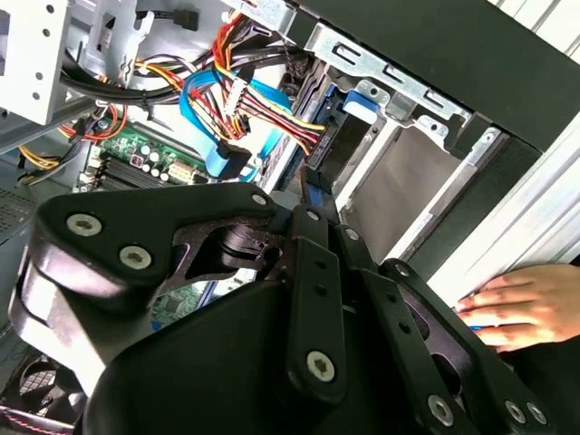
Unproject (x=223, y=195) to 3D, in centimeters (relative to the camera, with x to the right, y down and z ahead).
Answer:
(-1.9, -0.6, 10.5)

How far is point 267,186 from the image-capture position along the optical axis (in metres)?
0.21

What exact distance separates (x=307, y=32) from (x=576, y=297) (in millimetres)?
435

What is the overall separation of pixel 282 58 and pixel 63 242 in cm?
21.6

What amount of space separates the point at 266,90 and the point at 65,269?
17.4 centimetres

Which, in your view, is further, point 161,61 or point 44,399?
point 44,399

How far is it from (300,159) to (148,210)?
0.12 meters

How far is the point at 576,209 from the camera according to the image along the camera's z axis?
0.38m

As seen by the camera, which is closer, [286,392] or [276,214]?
[286,392]

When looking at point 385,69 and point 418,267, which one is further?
point 418,267

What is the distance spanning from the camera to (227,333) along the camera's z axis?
0.07 meters

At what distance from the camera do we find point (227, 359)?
6.6 cm

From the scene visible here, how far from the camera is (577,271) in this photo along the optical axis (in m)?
0.40

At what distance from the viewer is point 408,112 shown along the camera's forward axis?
18.2 cm

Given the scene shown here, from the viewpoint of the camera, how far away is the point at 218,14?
0.962 feet

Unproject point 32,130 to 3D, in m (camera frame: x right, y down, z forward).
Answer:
(-0.163, -0.054, 0.225)

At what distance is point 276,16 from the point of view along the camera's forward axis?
0.15 metres
